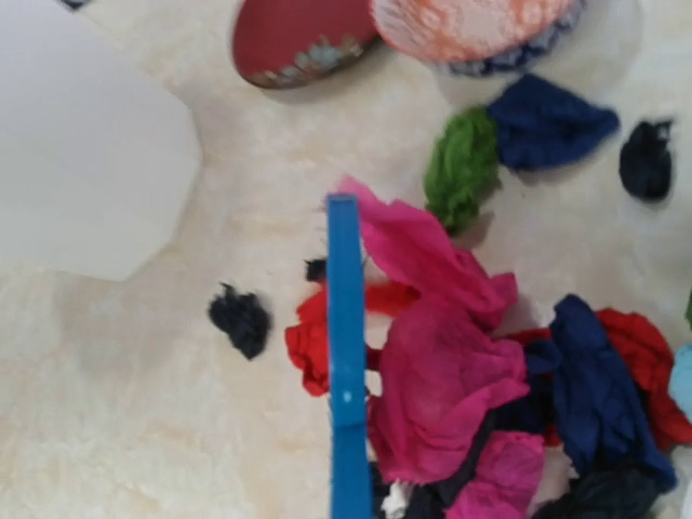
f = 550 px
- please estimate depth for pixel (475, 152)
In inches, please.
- It's roughly 10.4 inches from the lens.
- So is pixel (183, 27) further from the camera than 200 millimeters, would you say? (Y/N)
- Y
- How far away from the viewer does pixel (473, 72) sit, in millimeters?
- 247 millimeters or so.
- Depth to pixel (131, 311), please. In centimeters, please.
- About 40.3 centimeters from the camera.
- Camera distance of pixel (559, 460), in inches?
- 8.5 inches.
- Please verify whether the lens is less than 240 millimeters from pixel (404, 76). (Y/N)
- N
